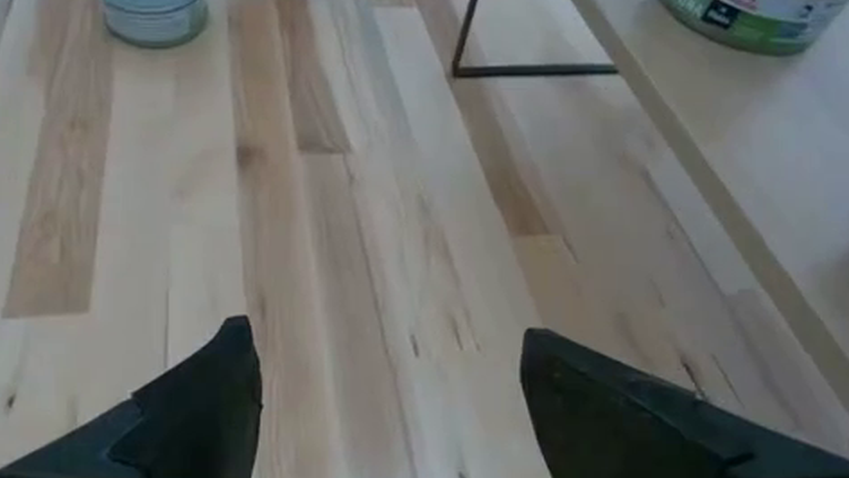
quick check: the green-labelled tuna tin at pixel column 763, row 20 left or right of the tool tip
Right.
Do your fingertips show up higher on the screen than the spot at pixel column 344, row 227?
No.
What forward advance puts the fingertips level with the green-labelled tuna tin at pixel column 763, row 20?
0.192 m.
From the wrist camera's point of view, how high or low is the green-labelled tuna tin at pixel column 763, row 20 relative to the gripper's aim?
0.062 m up.
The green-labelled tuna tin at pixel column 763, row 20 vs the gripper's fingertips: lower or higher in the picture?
Higher.
